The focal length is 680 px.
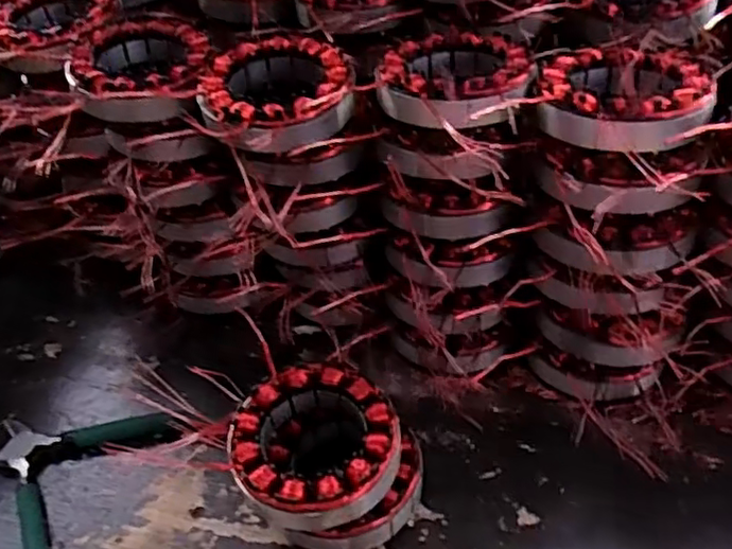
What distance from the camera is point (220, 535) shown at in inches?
14.67

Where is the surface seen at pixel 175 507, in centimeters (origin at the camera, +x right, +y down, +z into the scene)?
(-10.8, 13.3, 38.7)

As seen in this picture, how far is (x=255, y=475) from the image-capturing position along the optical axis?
334 millimetres

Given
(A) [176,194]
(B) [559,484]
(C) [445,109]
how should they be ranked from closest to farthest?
(C) [445,109] → (B) [559,484] → (A) [176,194]

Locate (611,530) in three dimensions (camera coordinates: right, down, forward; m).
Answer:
(0.131, 0.136, 0.362)

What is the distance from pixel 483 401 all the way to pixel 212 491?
0.172 metres

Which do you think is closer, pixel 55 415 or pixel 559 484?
pixel 559 484

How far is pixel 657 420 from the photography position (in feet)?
1.344

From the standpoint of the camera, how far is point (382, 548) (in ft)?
1.191

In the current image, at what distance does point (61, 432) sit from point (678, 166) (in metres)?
0.391

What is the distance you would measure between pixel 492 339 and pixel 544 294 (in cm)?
5.5

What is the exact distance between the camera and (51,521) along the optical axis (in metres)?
0.386

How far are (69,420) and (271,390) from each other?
0.507ft

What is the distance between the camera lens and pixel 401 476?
35.8 centimetres

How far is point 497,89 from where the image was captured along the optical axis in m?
0.353

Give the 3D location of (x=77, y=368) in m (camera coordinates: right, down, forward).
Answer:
(-0.202, 0.066, 0.478)

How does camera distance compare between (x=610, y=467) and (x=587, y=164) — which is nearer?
(x=587, y=164)

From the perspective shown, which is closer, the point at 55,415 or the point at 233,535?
the point at 233,535

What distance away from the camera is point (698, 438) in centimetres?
39.8

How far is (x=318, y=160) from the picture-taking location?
0.394m

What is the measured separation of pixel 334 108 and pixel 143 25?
0.153 m

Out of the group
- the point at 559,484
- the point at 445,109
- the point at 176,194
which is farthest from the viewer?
the point at 176,194

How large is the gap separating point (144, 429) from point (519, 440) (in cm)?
23.1
